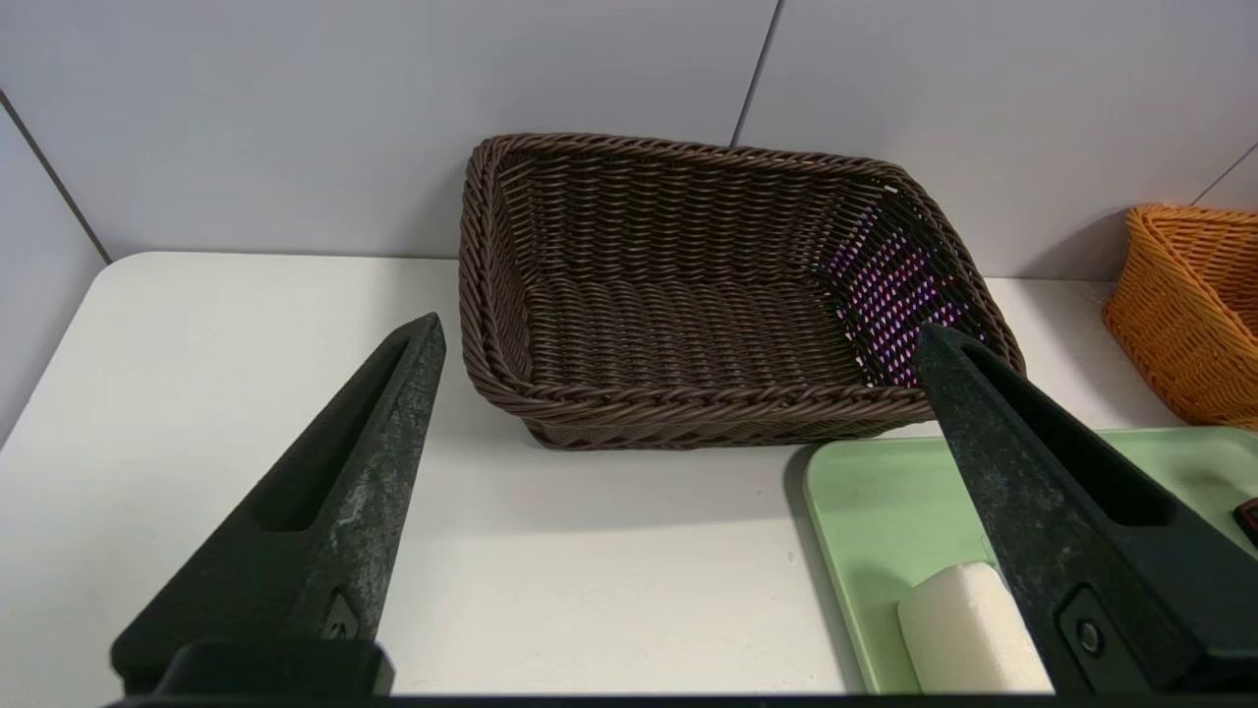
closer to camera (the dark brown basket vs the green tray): the green tray
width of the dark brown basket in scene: 18.8 centimeters
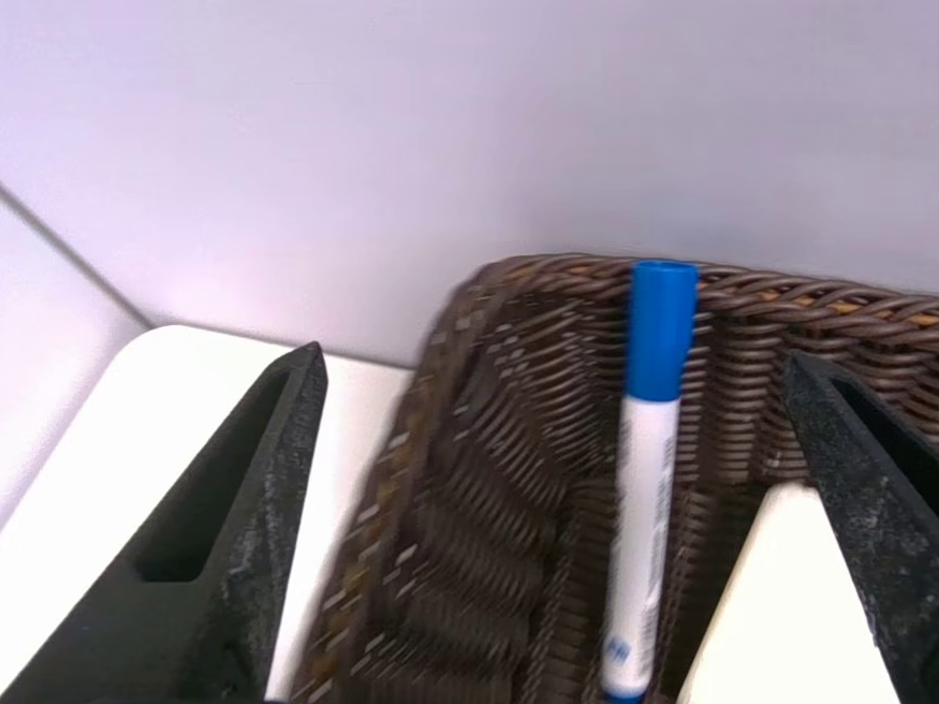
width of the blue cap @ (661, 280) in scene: 1.7 centimeters
